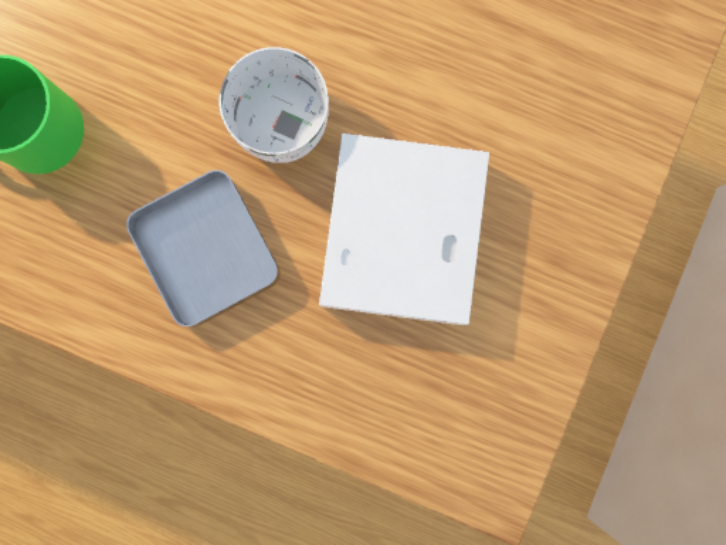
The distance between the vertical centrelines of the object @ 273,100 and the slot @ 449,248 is 21.2 centimeters.
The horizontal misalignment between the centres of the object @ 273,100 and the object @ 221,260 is 15.0 centimeters.
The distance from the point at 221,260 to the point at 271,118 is 15.0 centimeters.
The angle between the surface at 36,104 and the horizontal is 0 deg.
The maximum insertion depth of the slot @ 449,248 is 0.8 centimeters.
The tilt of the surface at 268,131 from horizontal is 0 deg.
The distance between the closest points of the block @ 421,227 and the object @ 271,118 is 1.8 centimeters.
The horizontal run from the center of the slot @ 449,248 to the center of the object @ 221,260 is 23.6 centimeters.
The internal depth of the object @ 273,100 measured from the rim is 6.3 centimeters.
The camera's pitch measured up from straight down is 5 deg.
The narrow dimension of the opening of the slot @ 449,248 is 1.4 centimeters.
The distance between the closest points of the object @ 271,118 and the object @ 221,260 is 2.9 centimeters.
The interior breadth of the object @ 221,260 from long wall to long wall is 10.7 centimeters.
